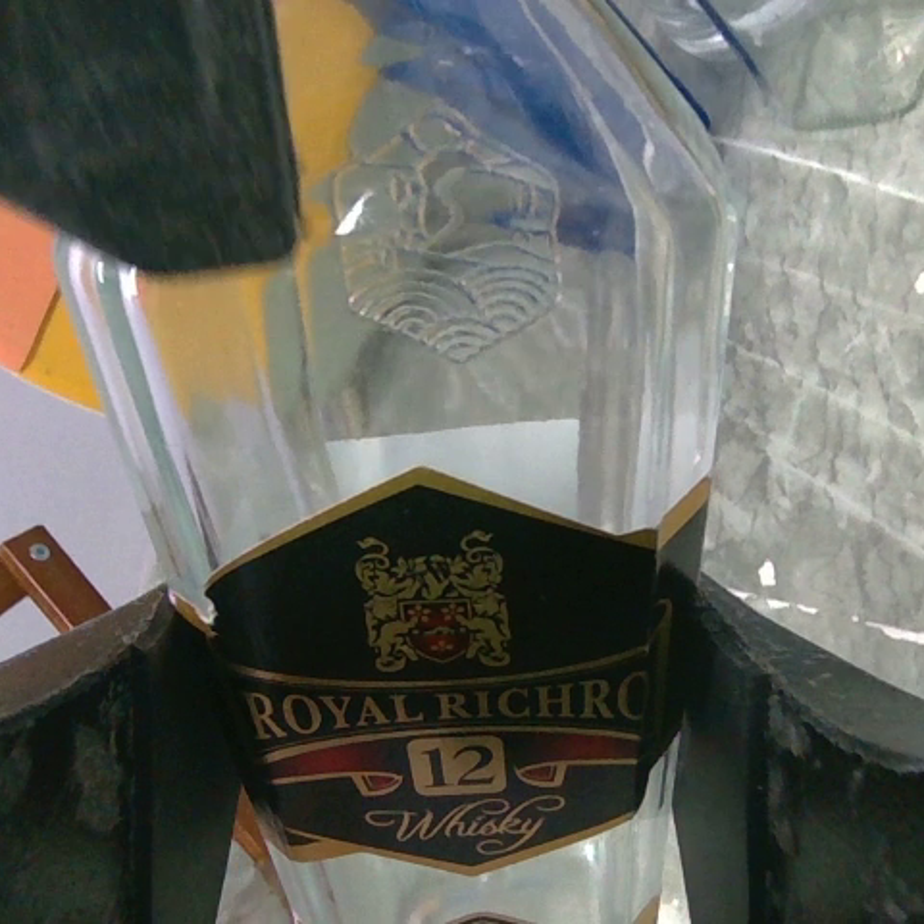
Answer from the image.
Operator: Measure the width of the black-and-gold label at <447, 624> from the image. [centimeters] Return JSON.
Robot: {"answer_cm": 5.6}
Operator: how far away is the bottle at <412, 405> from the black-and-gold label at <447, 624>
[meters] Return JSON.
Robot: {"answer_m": 0.027}
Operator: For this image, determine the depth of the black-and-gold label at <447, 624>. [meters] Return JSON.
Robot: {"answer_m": 0.098}
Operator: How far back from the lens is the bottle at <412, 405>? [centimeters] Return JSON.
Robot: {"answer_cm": 8.9}
